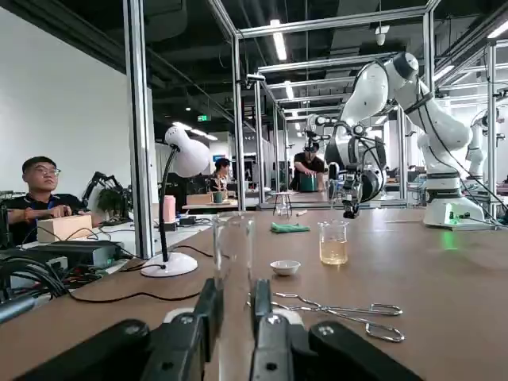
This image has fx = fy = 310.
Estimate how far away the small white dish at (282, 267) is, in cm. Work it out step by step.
True size ≈ 5.5 cm
Opposite edges: (272, 268), (298, 268)
Apparent size = 298 − 272 = 26 px
Distance = focal length × true size ÷ apparent size = 310 × 5.5 ÷ 26 = 65.6 cm
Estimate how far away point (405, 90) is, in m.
1.133
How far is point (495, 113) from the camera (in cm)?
247.2
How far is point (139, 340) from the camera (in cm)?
10.1
